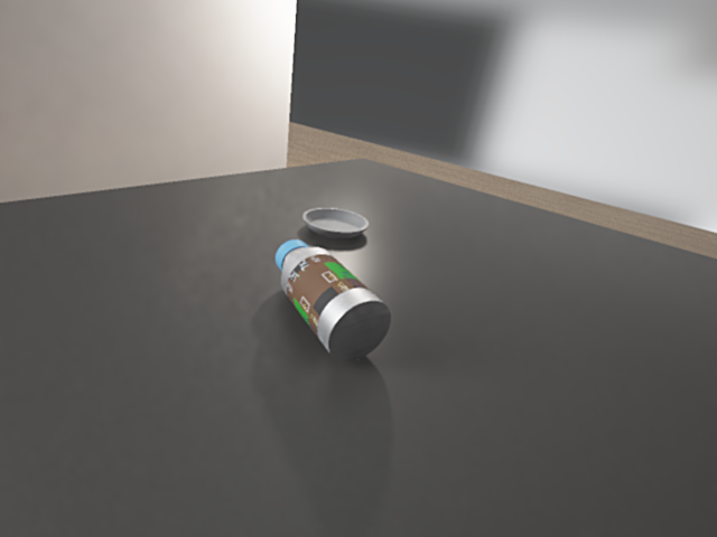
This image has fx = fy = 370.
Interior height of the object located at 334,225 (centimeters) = 1.0
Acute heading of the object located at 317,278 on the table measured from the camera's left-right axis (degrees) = 59
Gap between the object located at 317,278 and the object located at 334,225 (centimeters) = 8.7
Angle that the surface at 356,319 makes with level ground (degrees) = 90
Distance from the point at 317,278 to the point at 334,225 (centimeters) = 20.9
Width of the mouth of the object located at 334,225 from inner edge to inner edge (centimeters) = 7.2
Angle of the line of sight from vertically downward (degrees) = 63
